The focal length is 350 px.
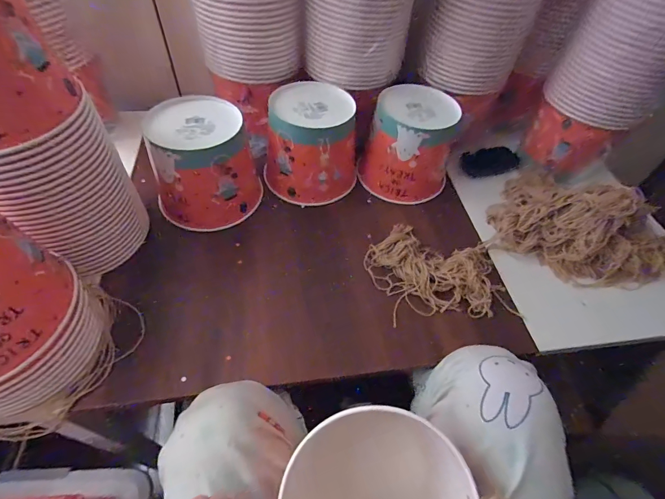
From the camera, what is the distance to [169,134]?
1.588ft

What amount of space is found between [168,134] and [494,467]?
54.3 centimetres

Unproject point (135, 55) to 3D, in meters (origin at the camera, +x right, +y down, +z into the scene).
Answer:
(-0.368, -0.363, 0.659)

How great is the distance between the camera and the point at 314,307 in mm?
488

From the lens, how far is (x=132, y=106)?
0.70 meters

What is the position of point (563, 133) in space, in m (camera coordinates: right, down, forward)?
(0.411, -0.207, 0.627)

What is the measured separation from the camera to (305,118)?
523mm

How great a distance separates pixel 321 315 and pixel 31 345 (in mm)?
310

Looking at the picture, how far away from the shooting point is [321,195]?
58.6 centimetres

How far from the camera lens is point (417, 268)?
0.51 metres

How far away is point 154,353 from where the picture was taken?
430mm

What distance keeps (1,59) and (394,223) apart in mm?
498

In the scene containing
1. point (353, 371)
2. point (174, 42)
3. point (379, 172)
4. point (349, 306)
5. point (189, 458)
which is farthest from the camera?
point (174, 42)

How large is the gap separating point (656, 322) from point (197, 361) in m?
0.72

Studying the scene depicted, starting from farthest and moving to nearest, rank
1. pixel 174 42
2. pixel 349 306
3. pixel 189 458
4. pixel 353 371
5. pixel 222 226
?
pixel 174 42 → pixel 222 226 → pixel 349 306 → pixel 353 371 → pixel 189 458

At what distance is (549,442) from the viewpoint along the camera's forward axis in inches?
12.79

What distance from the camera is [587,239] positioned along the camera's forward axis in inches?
20.64

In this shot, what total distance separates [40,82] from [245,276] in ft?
0.99

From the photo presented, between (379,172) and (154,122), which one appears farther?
(379,172)

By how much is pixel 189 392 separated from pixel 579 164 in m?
0.72

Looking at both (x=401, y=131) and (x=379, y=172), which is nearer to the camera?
(x=401, y=131)

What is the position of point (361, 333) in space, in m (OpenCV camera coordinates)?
(0.039, 0.114, 0.473)

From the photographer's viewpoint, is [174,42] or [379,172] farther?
[174,42]
